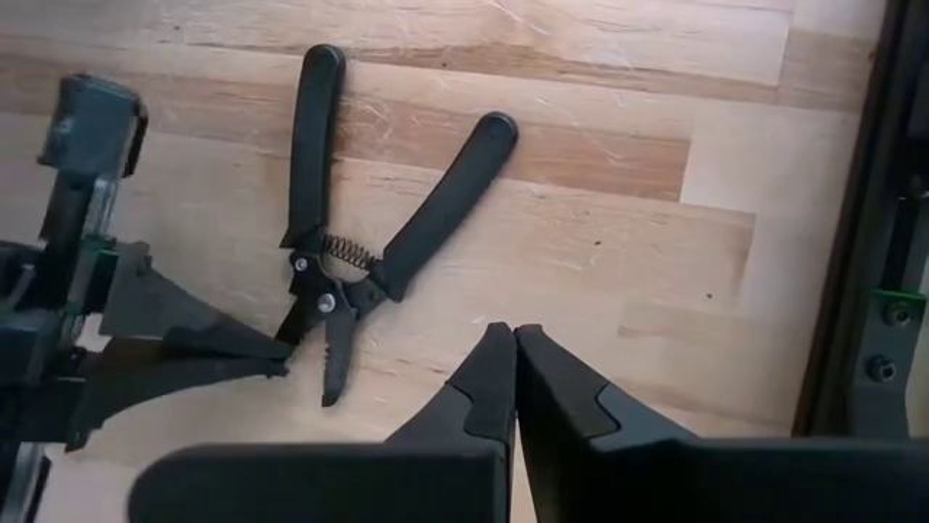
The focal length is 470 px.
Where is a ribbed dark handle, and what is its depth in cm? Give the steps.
Location: (417, 241)
Endpoints: (385, 288), (510, 118)
Apparent size = sqrt((510 - 385)^2 + (288 - 118)^2) = 211 px
True size: about 9.4 cm
Depth = focal length * true size / apparent size = 470 * 9.4 / 211 = 20.9 cm
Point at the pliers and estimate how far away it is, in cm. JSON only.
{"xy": [337, 302], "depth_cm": 21.9}
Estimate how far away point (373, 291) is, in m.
0.219
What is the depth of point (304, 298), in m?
0.223
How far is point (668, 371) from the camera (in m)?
0.205
